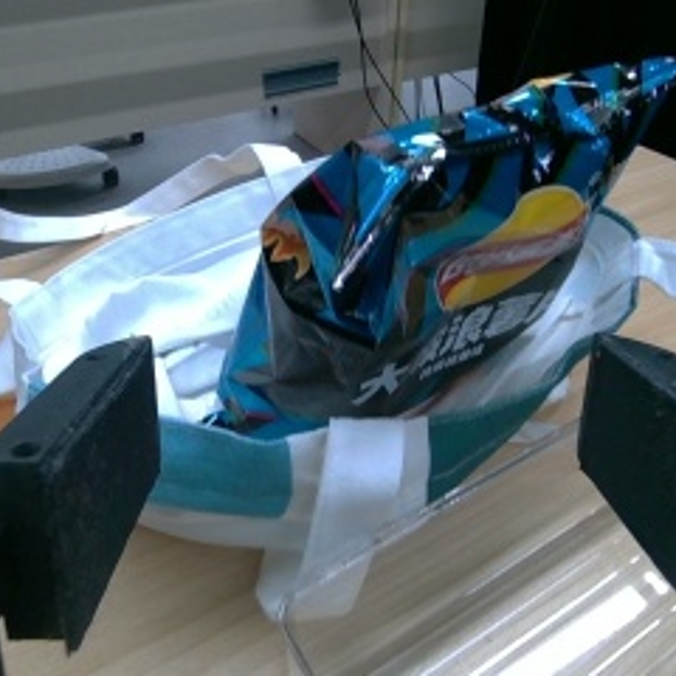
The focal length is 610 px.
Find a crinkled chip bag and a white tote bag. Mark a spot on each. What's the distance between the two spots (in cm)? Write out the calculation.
Crinkled chip bag: pixel (423, 235), depth ≈ 17.1 cm
White tote bag: pixel (297, 497), depth ≈ 19.6 cm
Gap across the image ≈ 8.7 cm
Depth gap = 19.6 − 17.1 = 2.5 cm
Distance = √(gap across the image² + depth gap²) = √(8.7² + 2.5²) = 9.1 cm
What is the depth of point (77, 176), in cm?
178.2
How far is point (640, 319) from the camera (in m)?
0.403
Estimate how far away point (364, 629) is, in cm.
24.8
